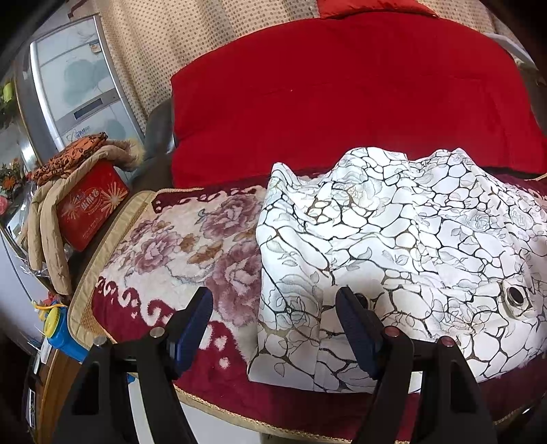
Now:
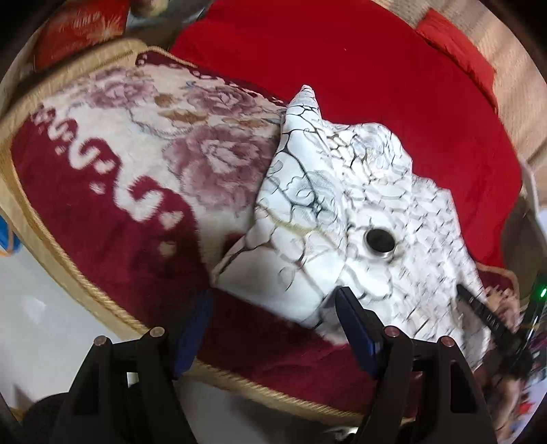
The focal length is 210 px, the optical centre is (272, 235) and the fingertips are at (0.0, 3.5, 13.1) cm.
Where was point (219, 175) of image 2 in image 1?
[241, 296]
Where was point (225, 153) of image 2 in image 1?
[241, 274]
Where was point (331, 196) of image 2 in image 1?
[296, 295]
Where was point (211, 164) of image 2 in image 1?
[235, 288]
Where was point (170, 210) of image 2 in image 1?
[219, 336]
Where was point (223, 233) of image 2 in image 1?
[254, 341]
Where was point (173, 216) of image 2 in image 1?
[221, 339]
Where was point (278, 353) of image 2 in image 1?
[325, 410]
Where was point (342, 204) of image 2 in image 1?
[313, 292]
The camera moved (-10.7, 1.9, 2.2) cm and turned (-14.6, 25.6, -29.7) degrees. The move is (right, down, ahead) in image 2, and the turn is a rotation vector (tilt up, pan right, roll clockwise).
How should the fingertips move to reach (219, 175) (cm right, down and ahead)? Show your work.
In image 1: (241, 296)
Lens distortion: small
Without the rotation = (241, 296) rotated by (14.6, -25.6, 29.7) degrees = (119, 195)
Disparity in x = 119 - 219 = -100 px
Pixels from centre = 119 - 272 = -153 px
Depth = (focal length * move right - pixels from centre * move ahead) / disparity = (210 * (-10.7) - (-153) * 2.2) / (-100) = (-2247 - (-336.6)) / (-100) = -1910.4 / (-100) = 19.1 cm
Right of the camera: about -5.1 cm
Down from the camera: about -5.7 cm
Offset = (right, down, depth) - fingertips = (-5.1, -5.7, 19.1) - (0.0, 3.5, 13.1) = (-5.1, -9.2, 6.0) cm
Between the fingers? no
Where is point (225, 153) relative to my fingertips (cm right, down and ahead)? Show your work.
In image 1: (241, 274)
Lens distortion: small
Without the rotation = (241, 274) rotated by (14.6, -25.6, 29.7) degrees = (130, 172)
Disparity in x = 130 - 225 = -95 px
Pixels from centre = 130 - 272 = -142 px
Depth = (focal length * move right - pixels from centre * move ahead) / disparity = (210 * (-10.7) - (-142) * 2.2) / (-95) = (-2247 - (-312.4)) / (-95) = -1934.6 / (-95) = 20.4 cm
Right of the camera: about -4.9 cm
Down from the camera: about -8.6 cm
Offset = (right, down, depth) - fingertips = (-4.9, -8.6, 20.4) - (0.0, 3.5, 13.1) = (-4.9, -12.1, 7.3) cm
Between the fingers? no
